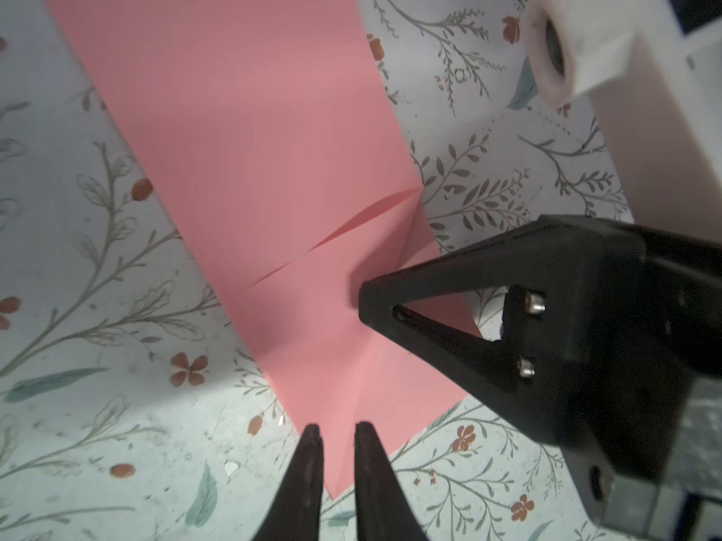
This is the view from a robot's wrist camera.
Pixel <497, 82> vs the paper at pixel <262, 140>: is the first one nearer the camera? No.
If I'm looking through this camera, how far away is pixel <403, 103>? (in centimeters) 13.6 centimeters, roughly.
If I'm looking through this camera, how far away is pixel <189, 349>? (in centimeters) I'd estimate 11.4 centimeters.
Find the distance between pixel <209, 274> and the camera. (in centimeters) Somewhere near 11.3 centimeters.
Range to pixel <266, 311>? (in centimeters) That's 12.3 centimeters.
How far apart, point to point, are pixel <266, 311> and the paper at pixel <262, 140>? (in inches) Somewhere around 2.5 inches.
